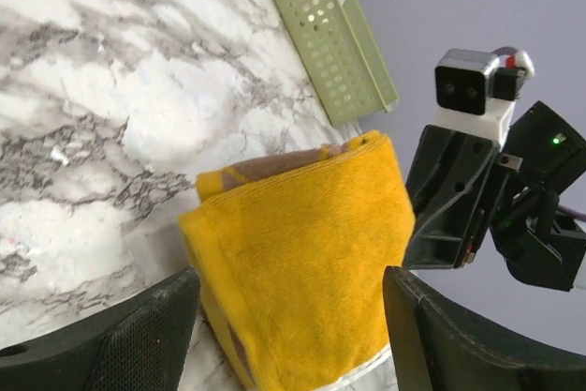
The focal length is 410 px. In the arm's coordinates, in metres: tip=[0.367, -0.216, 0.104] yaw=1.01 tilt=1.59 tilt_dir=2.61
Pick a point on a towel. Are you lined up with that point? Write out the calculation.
Towel: pixel (299, 226)
Spot straight below the gripper: (120, 337)
Gap right in the image ≈ 0.031 m
Gap up in the image ≈ 0.056 m
Image right, in the arm's axes = (cos(yaw), sin(yaw)) = (cos(1.01), sin(1.01)) = (0.532, 0.847)
Image up, in the arm's axes = (-sin(yaw), cos(yaw)) = (-0.847, 0.532)
Move = gap right · image right + gap up · image up = 0.031 · (0.532, 0.847) + 0.056 · (-0.847, 0.532) = (-0.031, 0.056) m
Target = tip + move = (0.367, -0.216) + (-0.031, 0.056) = (0.336, -0.160) m
Distance to move = √((-0.031)² + 0.056²) = 0.064 m
Lined up (within 0.02 m)? 0.064 ≥ 0.02, so no
